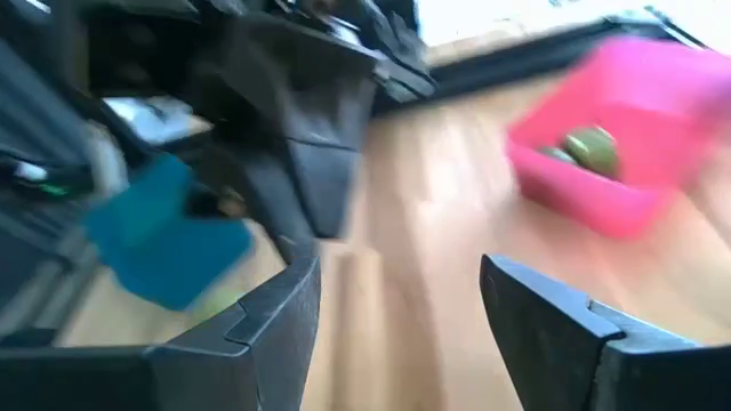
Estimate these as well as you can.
### if the gripper shifts left, is it moving toward the bright pink plastic tray at column 643, row 90? Write 1 for yes and 0 for no.
0

### From the green fruit at column 589, row 144, in which camera directions and by how much does the bright pink plastic tray at column 643, row 90 lie? Left/right, up/down, forward/back please. I need it in centimeters.
right by 8.8 cm; up by 6.4 cm; forward by 5.5 cm

